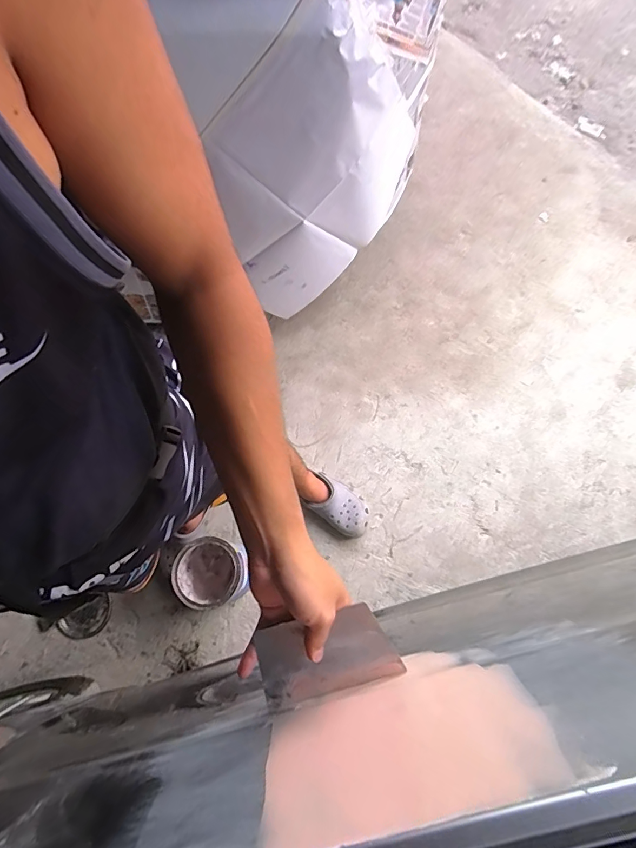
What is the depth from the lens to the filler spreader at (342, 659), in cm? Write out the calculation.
Edges: (262, 685), (393, 644)
Physical span parallel to the image plane ≈ 13.7 cm
Span in the image = sqrt((393 - 262)^2 + (685 - 644)^2) = 137 px
Focal length ≈ 430 px
Distance from the camera = focal length * physical span / span in the image = 430 * 13.7 / 137 = 43.0 cm
